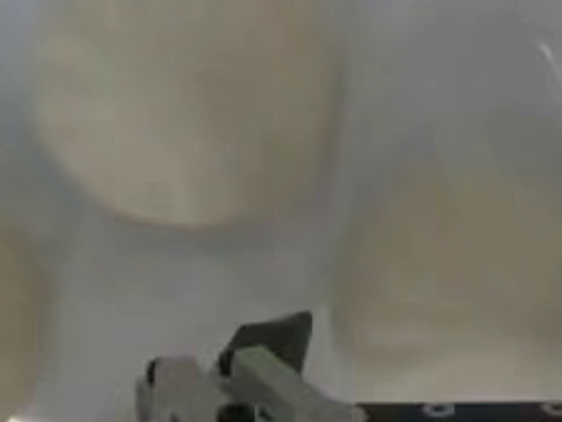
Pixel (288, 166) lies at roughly 0.240 m from the camera.
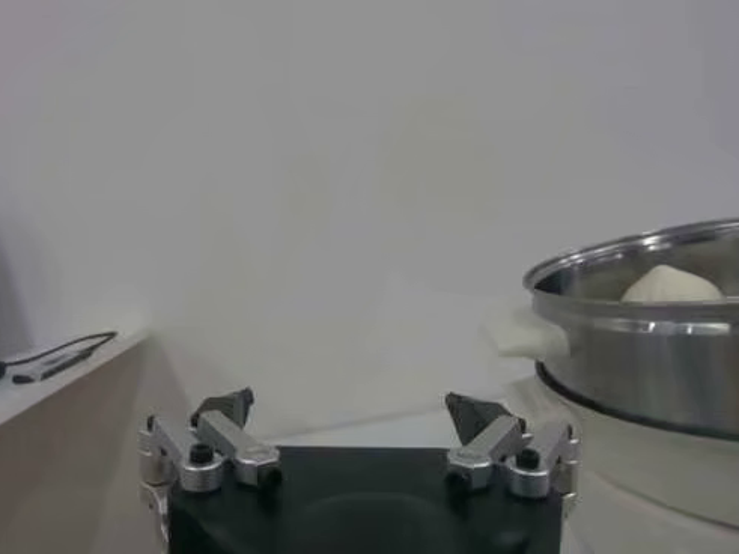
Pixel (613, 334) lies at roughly 0.289 m from the camera.
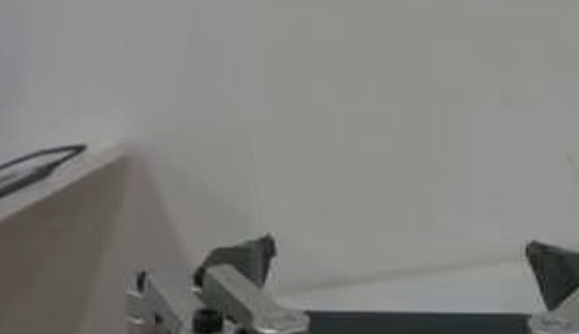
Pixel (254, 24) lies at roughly 0.723 m from the camera.
